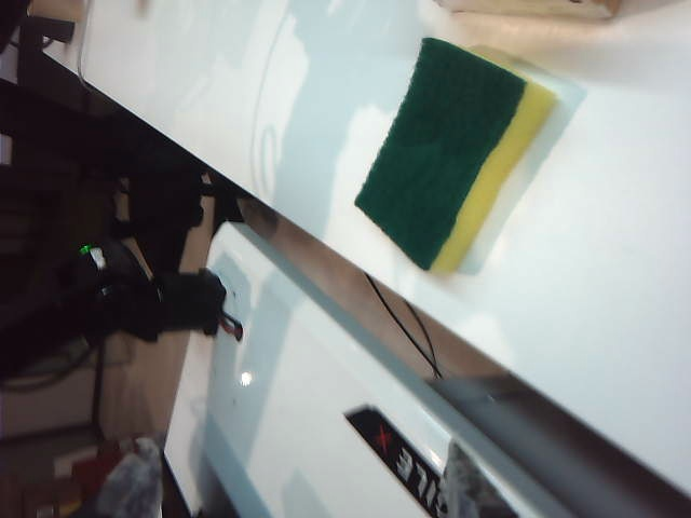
### whats the distance to the sponge at (469, 118) from the gripper fingers
Measure in inches. Just the number.
7.3

